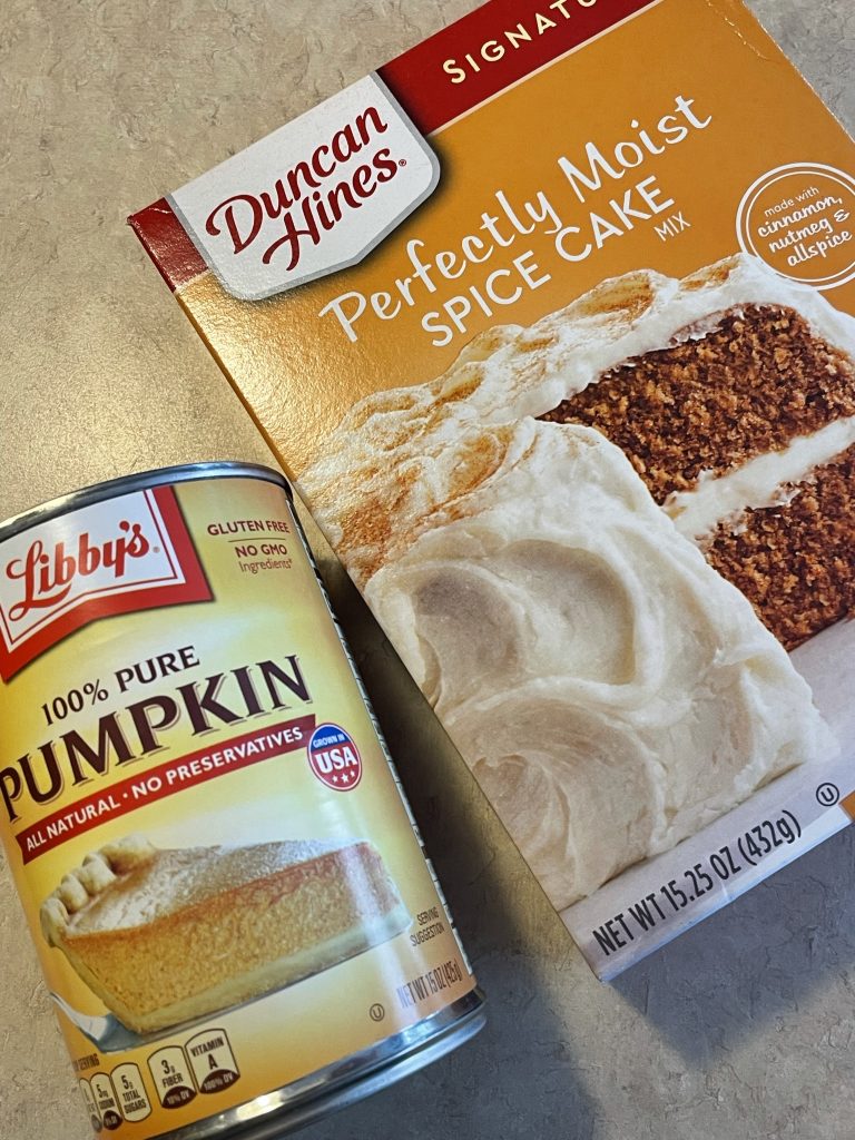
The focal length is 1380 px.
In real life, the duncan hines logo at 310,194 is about 5.4 cm long.
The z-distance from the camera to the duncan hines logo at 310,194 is 30.1 cm.
